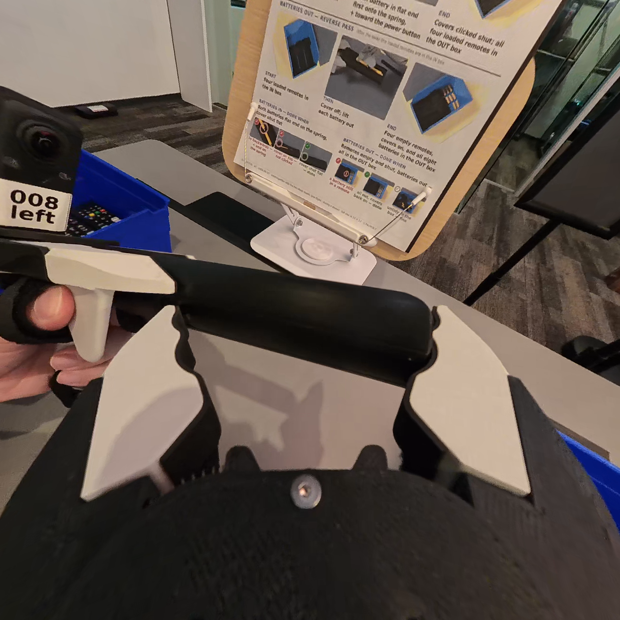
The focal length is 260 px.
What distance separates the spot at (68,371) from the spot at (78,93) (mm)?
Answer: 3222 mm
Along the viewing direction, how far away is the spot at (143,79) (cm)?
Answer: 249.6 cm
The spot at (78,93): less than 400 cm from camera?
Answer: yes
